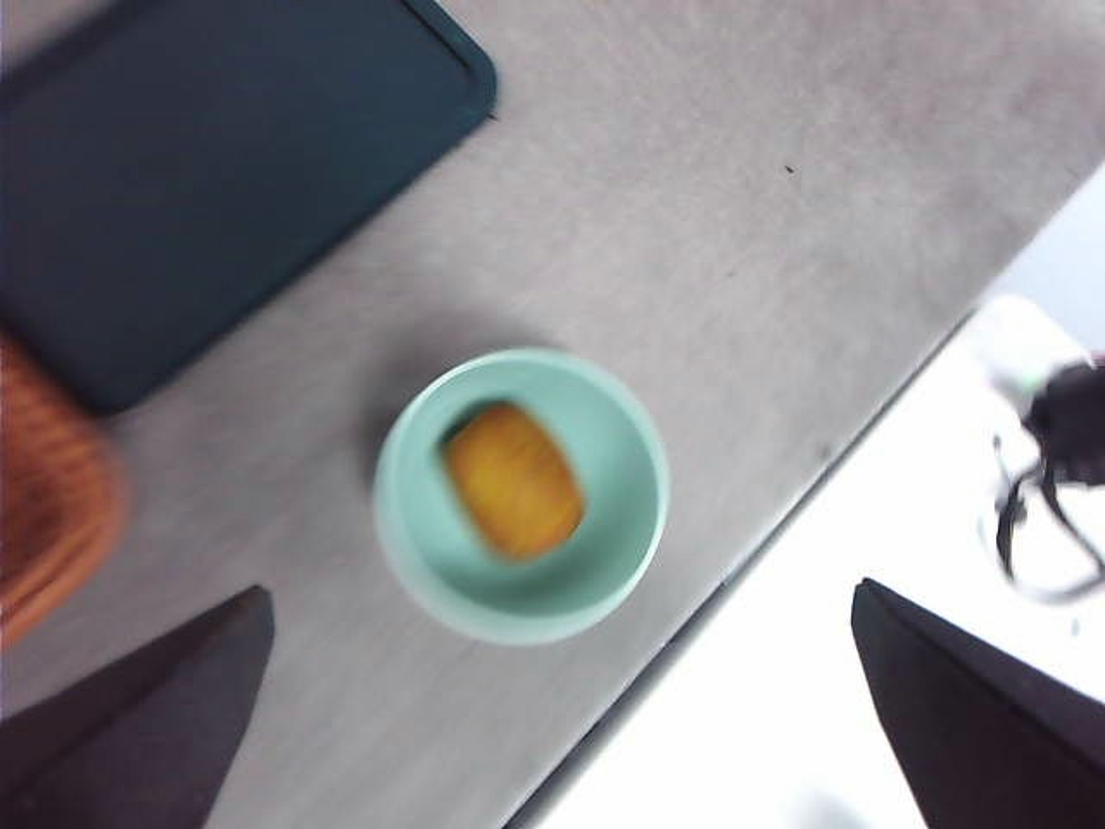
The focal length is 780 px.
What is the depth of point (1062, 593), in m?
0.412
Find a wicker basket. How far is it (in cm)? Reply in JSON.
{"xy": [59, 474], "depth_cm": 30.4}
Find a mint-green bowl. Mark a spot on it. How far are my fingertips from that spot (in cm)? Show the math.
Where the fingertips would meet: pixel (571, 603), depth ≈ 12.3 cm
Mint-green bowl: pixel (543, 600), depth ≈ 34.4 cm
Ahead = object depth - fingertip depth = 34.4 - 12.3 = 22.1 cm
Right of the fingertips ≈ -1.1 cm
Down from the fingertips ≈ 5.1 cm
Straight-line distance = sqrt(ahead^2 + right^2 + down^2) = sqrt(22.1^2 + (-1.1)^2 + 5.1^2) = 22.7 cm
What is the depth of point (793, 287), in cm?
42.8
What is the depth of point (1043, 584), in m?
0.412
